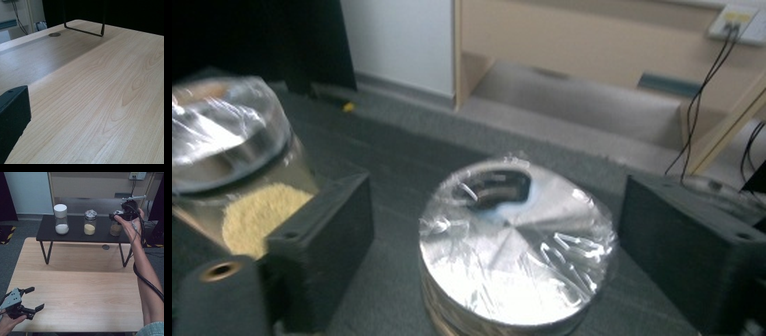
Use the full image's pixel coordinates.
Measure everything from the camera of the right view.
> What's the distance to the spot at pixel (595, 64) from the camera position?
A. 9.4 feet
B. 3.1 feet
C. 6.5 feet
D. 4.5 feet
D. 4.5 feet
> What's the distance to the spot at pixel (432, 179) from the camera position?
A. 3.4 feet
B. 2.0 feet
B. 2.0 feet
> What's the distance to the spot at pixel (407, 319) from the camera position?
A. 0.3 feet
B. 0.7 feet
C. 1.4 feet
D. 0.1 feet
C. 1.4 feet
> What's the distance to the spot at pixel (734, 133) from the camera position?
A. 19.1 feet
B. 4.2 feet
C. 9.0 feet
B. 4.2 feet
